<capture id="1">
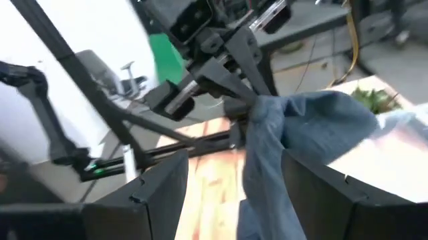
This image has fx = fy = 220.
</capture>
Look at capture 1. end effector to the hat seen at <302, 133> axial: 0.061 m
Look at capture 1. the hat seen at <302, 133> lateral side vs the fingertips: right
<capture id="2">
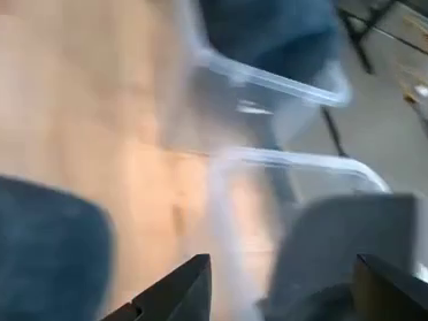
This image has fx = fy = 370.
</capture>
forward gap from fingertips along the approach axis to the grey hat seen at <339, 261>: 0.194 m
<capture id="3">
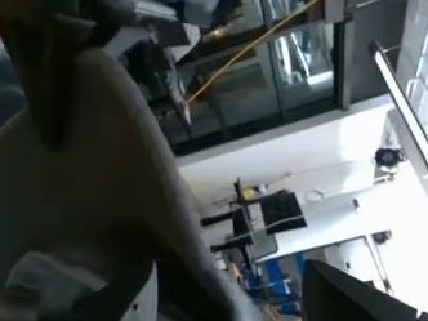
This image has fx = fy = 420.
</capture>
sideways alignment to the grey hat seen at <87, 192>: left: 0.064 m
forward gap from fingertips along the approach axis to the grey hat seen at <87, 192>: 0.095 m
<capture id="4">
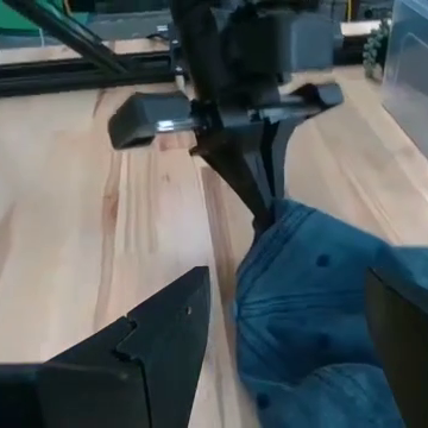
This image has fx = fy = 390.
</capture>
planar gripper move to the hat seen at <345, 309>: right: 0.043 m; down: 0.081 m
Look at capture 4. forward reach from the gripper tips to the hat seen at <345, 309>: 0.104 m
